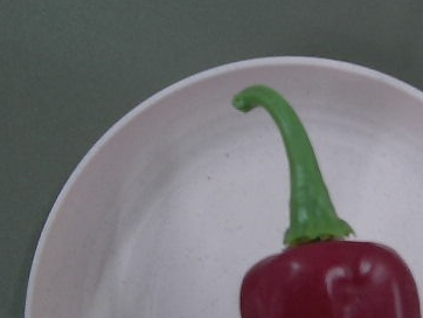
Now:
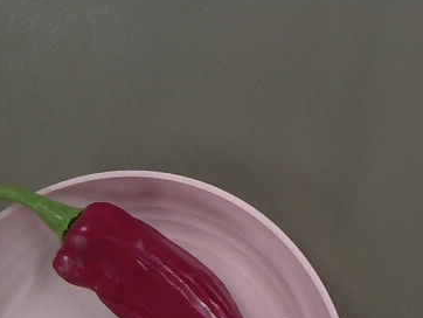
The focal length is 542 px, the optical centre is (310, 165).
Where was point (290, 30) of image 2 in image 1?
out of view
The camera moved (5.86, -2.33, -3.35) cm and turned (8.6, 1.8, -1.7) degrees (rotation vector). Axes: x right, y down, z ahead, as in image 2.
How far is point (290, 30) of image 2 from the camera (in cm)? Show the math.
Match in image 1: out of view, so can't triangulate
Depth ≈ 28.1 cm
